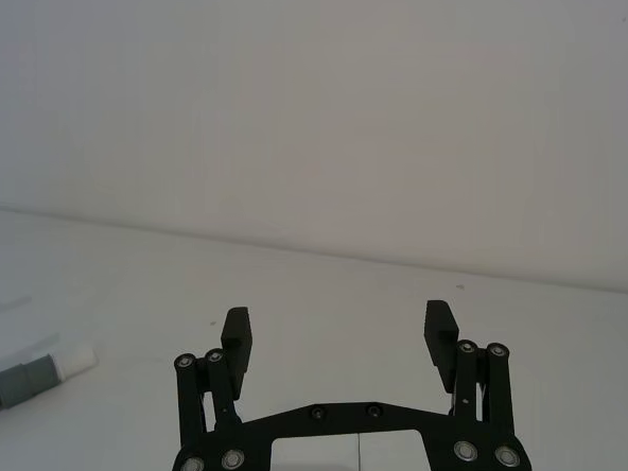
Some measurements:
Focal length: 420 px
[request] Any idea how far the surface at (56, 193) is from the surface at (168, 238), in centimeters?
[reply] 18 centimetres.
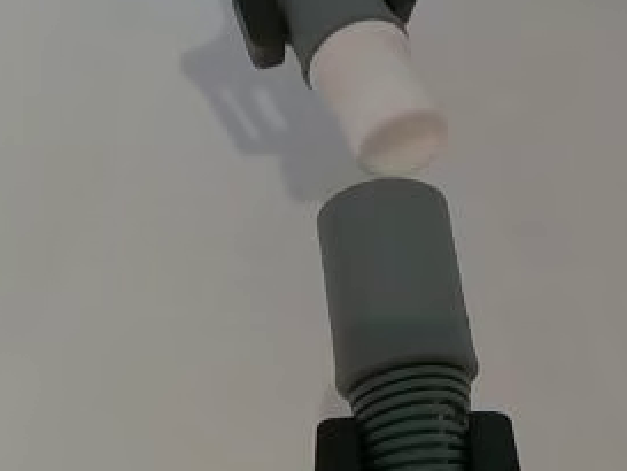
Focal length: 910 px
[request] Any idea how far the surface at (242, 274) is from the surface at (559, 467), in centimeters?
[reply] 13 centimetres.
